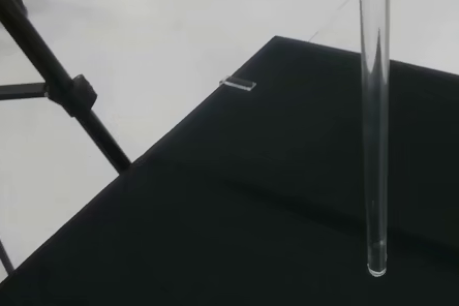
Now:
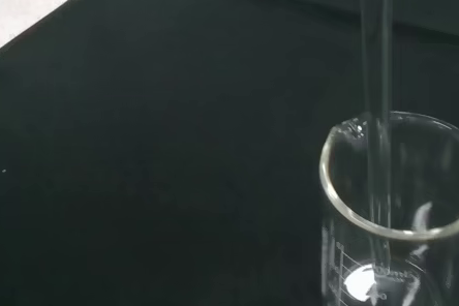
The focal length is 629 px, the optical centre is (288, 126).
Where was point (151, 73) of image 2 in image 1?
[167, 266]
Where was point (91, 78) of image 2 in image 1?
[119, 270]
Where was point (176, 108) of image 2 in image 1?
[187, 299]
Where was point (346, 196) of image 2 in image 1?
out of view
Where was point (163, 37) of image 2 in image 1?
[176, 230]
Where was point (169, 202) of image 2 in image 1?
out of view
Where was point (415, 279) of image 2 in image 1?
out of view
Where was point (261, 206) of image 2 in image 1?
out of view
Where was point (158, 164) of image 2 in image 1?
out of view
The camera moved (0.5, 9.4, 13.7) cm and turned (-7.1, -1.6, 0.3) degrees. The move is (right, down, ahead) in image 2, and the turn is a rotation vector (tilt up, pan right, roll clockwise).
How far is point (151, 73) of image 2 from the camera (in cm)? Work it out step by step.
Match in image 1: (167, 266)
Lens distortion: small
Corrected for the turn = (167, 266) rotated by (7.1, 1.6, -0.3) degrees = (188, 186)
Parallax in y = 186 − 73 = 113 px
Pixels from centre = 186 − 126 = 60 px
Depth = (focal length × move down − pixels from centre × move ahead) ÷ parallax = (629 × 9.4 − 60 × 13.7) ÷ 113 = (5912.6 − 822) ÷ 113 = 5090.6 ÷ 113 = 45.0 cm
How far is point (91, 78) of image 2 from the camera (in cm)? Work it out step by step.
Match in image 1: (119, 270)
Lens distortion: small
Corrected for the turn = (119, 270) rotated by (7.1, 1.6, -0.3) degrees = (141, 190)
Parallax in y = 190 − 78 = 112 px
Pixels from centre = 190 − 126 = 64 px
Depth = (focal length × move down − pixels from centre × move ahead) ÷ parallax = (629 × 9.4 − 64 × 13.7) ÷ 112 = (5912.6 − 876.8) ÷ 112 = 5035.8 ÷ 112 = 45.0 cm
